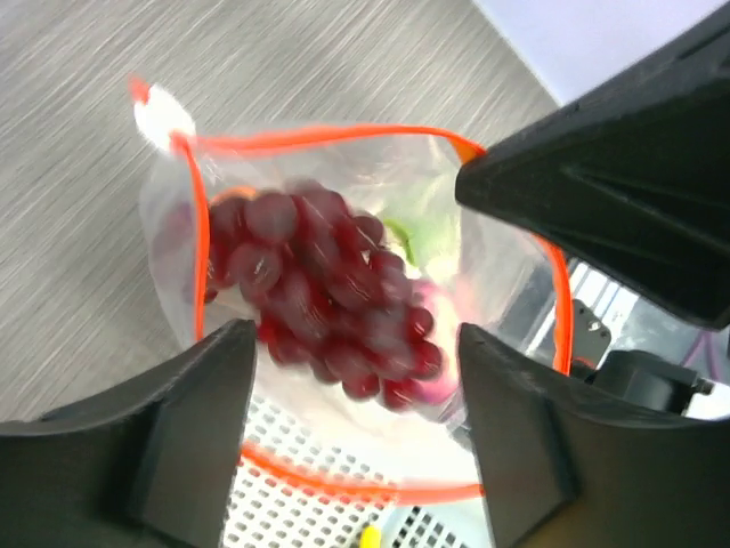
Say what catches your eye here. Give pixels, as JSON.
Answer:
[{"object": "grapes", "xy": [325, 291]}]

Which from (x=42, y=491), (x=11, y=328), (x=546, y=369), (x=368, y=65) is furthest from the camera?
(x=368, y=65)

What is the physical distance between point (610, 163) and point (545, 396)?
0.06 metres

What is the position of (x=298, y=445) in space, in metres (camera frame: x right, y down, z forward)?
(-0.054, 0.135, 0.358)

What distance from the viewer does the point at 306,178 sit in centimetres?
37.6

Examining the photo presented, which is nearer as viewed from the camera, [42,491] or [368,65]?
[42,491]

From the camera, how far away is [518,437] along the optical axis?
0.308 ft

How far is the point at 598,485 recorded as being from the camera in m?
0.06

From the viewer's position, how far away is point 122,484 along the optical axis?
0.218 ft

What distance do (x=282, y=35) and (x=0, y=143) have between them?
0.733ft

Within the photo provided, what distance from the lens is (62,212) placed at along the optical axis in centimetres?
31.3

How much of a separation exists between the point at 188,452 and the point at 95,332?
0.902ft

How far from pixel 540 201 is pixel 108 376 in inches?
12.47

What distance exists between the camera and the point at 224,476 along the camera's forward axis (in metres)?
0.11

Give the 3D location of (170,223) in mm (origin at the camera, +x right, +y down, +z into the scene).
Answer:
(-147, -40, 336)

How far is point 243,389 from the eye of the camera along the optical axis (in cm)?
13.3

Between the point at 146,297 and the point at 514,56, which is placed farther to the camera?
the point at 514,56

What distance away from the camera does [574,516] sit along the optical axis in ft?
0.23
